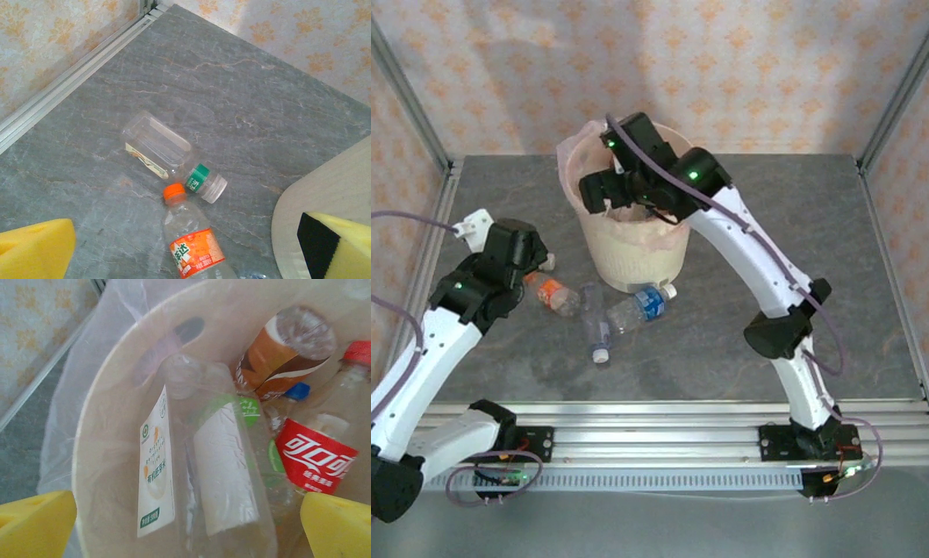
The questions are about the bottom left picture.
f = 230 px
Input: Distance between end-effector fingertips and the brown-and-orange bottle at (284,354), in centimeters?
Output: ~14.3 cm.
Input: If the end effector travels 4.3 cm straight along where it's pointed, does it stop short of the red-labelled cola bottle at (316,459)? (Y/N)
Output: Y.
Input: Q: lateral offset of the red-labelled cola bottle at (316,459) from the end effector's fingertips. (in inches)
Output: 3.9 in to the right.
